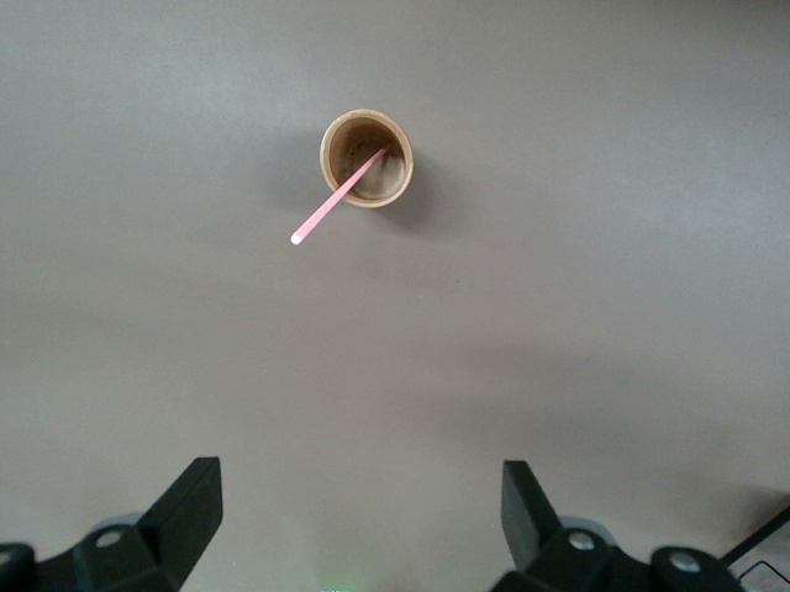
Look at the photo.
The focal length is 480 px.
Prompt: Is the pink chopstick seen at (x=311, y=222) positioned to the left of the end effector? (Y/N)
Response: Y

Prompt: Based on this photo, does the end effector appear right of the tan cup seen at (x=361, y=132)? (Y/N)
Response: Y

Prompt: If the pink chopstick seen at (x=311, y=222) is your reference, is the tan cup seen at (x=361, y=132) up or down in this image?
Response: up

